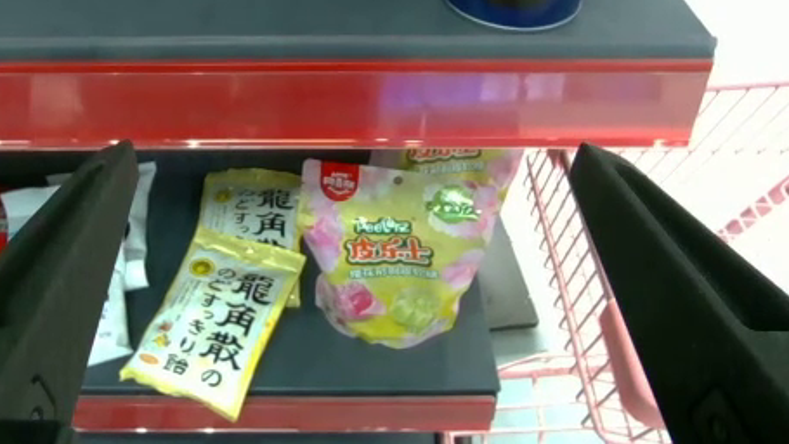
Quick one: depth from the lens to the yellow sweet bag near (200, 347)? 57.8 centimeters
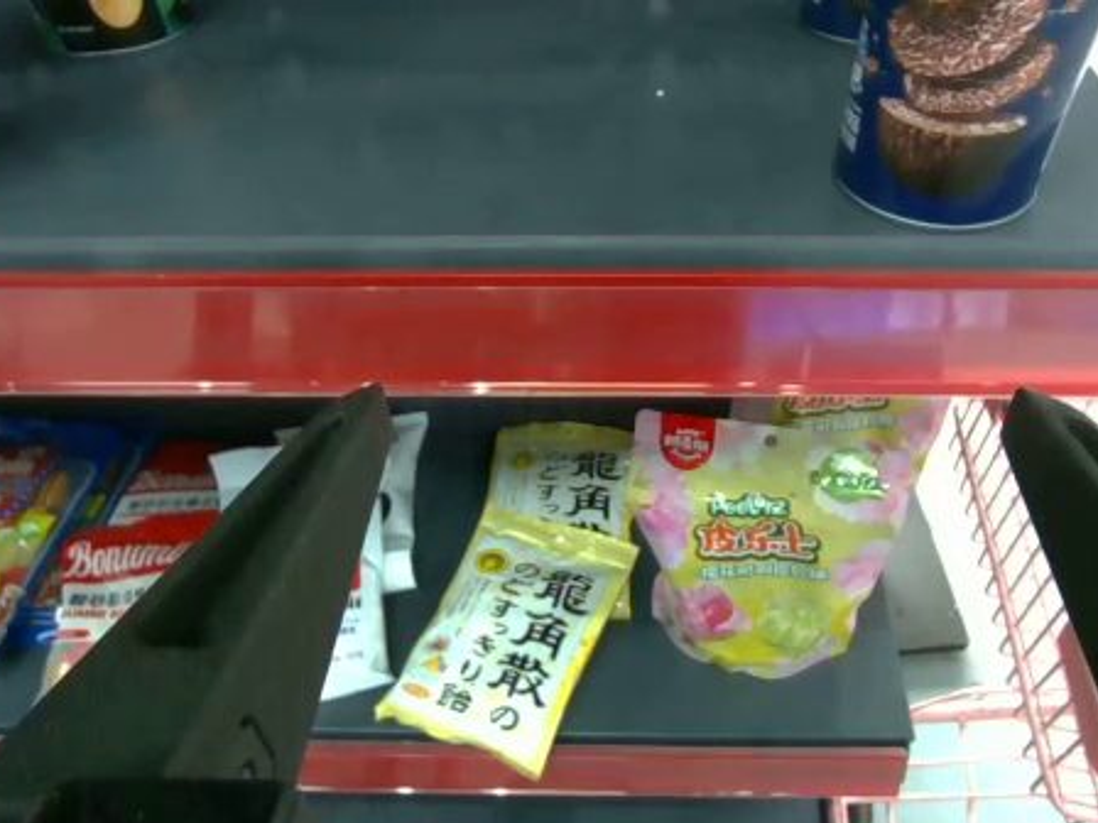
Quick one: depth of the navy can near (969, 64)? 21.0 centimeters
